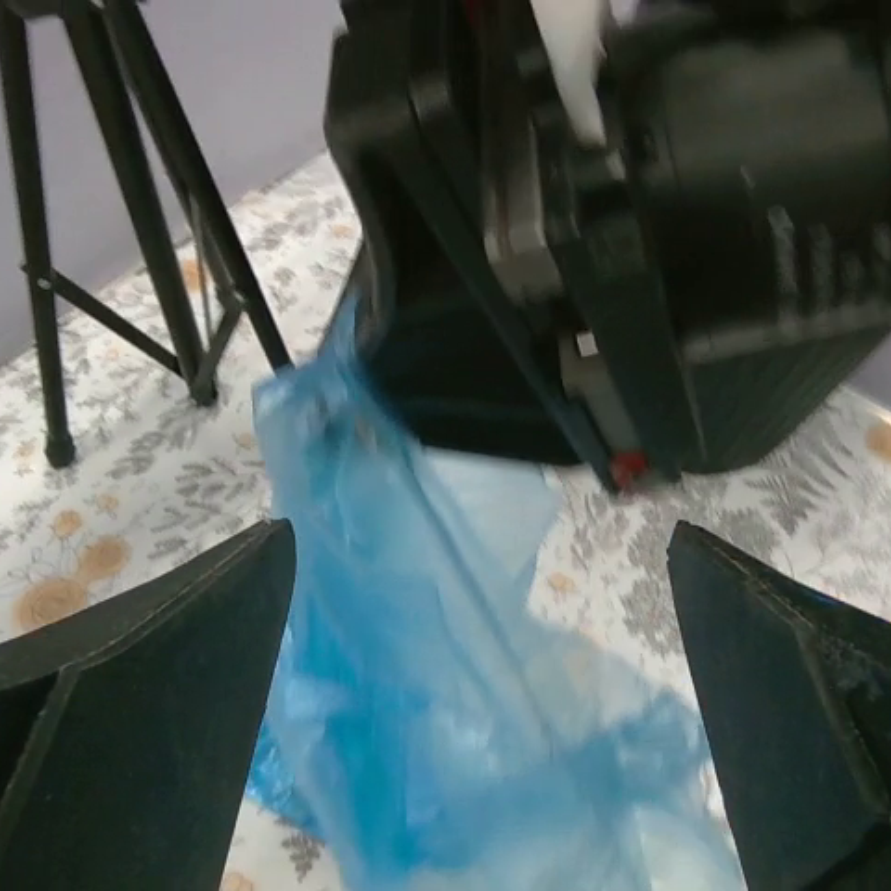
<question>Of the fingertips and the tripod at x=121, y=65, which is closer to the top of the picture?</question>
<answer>the tripod at x=121, y=65</answer>
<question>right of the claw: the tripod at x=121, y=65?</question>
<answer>no</answer>
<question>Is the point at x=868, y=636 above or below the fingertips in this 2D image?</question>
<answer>below</answer>
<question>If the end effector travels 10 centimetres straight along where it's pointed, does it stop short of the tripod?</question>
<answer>yes</answer>
